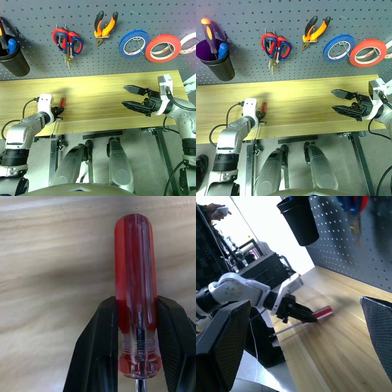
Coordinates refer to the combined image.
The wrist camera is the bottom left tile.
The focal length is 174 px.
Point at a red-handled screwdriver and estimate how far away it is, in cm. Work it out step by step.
Position in the image: (136, 295)
Endpoints: (118, 303), (156, 302)
Size in the image = √((156 - 118)² + (303 - 302)²) = 38 px
Real size ≈ 2.0 cm
Depth = focal length × real size / size in the image = 174 × 2.0 / 38 = 9.2 cm
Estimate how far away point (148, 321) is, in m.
0.089
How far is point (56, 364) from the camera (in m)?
0.103
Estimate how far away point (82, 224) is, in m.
0.116
